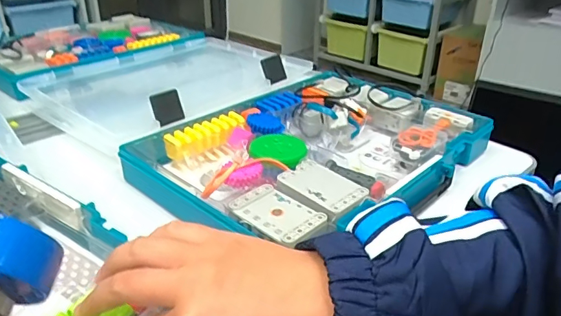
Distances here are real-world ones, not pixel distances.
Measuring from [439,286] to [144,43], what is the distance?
2.333ft

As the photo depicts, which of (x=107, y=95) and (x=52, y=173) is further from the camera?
(x=107, y=95)

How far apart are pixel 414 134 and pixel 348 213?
0.184 metres

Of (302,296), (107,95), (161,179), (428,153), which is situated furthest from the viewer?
(107,95)

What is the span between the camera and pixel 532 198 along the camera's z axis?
0.323 m

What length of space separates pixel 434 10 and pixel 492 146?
179.5cm

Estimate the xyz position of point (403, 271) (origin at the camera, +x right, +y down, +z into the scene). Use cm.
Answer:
(6.7, 6.2, 25.7)

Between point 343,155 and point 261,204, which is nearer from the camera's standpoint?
point 261,204

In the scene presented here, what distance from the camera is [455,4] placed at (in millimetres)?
2357

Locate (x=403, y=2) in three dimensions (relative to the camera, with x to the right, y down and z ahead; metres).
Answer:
(0.575, -0.727, 2.191)

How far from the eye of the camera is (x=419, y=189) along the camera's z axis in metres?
0.464

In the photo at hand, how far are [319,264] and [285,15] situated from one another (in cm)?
271.8

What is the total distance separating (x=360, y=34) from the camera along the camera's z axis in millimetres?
2462

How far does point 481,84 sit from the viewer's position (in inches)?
35.02

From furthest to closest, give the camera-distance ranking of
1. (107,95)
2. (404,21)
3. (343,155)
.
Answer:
(404,21)
(107,95)
(343,155)

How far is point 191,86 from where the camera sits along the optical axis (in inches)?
28.85

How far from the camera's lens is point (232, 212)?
0.397m

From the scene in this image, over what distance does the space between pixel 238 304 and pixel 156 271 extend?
50mm

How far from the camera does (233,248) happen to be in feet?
0.893

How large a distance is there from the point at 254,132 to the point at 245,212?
155mm

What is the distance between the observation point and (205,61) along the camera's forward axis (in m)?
0.830

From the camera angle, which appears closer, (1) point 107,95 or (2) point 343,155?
(2) point 343,155

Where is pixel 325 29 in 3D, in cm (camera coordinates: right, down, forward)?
(25.4, -72.6, 265.3)
